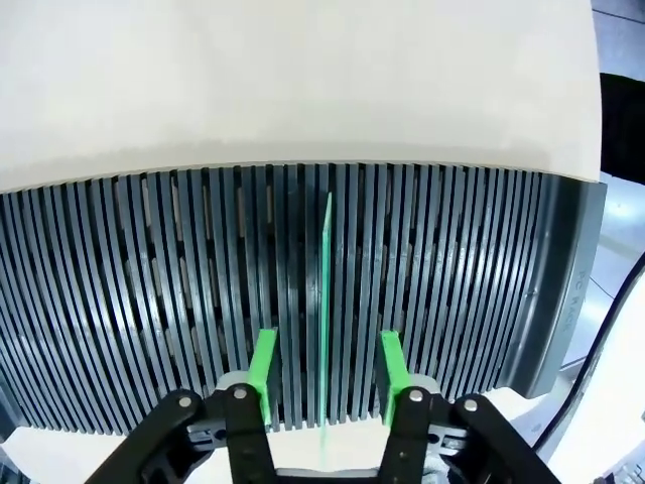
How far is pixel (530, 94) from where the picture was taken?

about 21.0 cm

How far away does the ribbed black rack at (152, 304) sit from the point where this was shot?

about 18.4 cm

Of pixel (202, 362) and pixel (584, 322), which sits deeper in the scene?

pixel (584, 322)

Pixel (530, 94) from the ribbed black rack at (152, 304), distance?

about 28.0 cm

